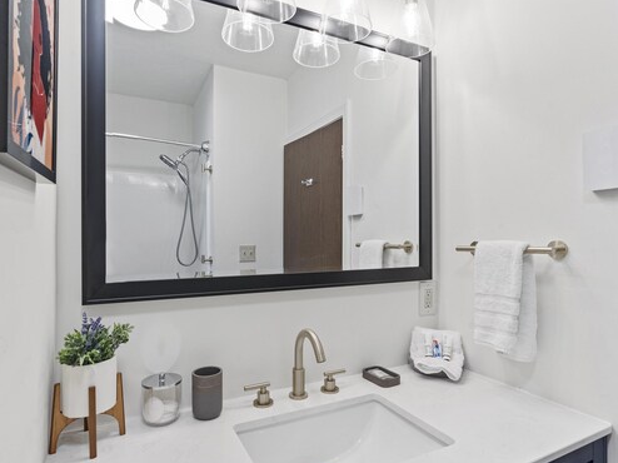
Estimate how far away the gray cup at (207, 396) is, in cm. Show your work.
Endpoints: (206, 366), (206, 421)
Actual size ≈ 14.2 cm
Size in the image = 421 - 366 = 55 px
Focal length ≈ 400 px
Distance = focal length · actual size / size in the image = 400 · 14.2 / 55 = 103.3 cm
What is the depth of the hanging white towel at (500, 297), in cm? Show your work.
Endpoints: (503, 240), (494, 350)
Actual size ≈ 33.2 cm
Size in the image = √((503 - 494)² + (350 - 240)²) = 110 px
Distance = focal length · actual size / size in the image = 400 · 33.2 / 110 = 120.7 cm
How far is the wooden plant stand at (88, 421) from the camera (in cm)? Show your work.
Endpoints: (121, 373), (49, 453)
Actual size ≈ 23.7 cm
Size in the image = √((121 - 49)² + (453 - 373)²) = 108 px
Distance = focal length · actual size / size in the image = 400 · 23.7 / 108 = 87.8 cm
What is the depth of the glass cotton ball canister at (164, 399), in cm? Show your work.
Endpoints: (161, 372), (161, 426)
Actual size ≈ 13.5 cm
Size in the image = 426 - 372 = 54 px
Distance = focal length · actual size / size in the image = 400 · 13.5 / 54 = 100.0 cm
